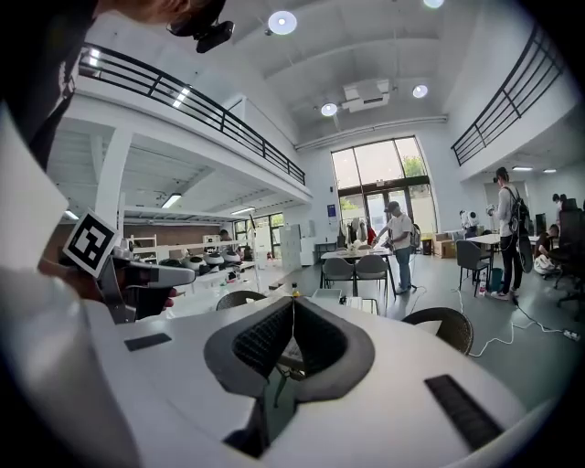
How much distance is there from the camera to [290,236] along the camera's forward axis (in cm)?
543.3

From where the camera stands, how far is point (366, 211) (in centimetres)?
468.6

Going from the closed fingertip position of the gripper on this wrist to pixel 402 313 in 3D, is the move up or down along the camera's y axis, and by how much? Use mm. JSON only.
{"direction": "down", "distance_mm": 1051}

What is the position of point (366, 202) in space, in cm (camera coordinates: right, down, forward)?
(269.2, -100.4, 470.2)

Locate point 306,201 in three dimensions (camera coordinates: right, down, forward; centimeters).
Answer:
(47.7, -104.8, 505.7)

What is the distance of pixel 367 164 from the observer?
15.310 feet

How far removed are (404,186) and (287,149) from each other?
179.16 inches

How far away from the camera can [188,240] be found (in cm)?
578.2

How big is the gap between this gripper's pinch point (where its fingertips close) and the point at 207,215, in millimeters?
2220

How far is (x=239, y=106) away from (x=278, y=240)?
5.219 m

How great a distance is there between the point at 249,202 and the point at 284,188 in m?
1.598

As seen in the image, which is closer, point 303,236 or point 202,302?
point 202,302

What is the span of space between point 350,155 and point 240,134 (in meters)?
4.212

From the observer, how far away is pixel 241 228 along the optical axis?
671.7 cm

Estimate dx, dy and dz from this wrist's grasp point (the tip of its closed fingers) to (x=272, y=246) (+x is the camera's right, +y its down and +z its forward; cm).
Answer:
(-96.7, 71.9, 624.0)

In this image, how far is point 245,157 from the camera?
2322 millimetres

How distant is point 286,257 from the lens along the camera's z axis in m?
5.453

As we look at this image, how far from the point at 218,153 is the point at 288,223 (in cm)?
425.8

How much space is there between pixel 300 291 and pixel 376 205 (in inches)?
158.55

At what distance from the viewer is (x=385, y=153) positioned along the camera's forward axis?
4.361 metres

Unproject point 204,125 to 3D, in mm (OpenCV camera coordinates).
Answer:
(-1307, -1521, 1527)

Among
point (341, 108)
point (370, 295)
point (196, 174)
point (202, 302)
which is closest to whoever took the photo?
point (202, 302)

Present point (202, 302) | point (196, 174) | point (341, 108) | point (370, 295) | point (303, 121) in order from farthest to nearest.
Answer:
point (303, 121) > point (341, 108) > point (196, 174) > point (370, 295) > point (202, 302)

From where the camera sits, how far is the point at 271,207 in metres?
6.279

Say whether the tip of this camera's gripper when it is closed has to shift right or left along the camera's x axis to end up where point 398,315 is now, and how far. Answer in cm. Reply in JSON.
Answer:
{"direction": "right", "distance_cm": 135.8}

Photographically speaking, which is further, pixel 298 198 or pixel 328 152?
pixel 328 152

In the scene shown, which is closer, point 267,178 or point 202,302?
point 202,302
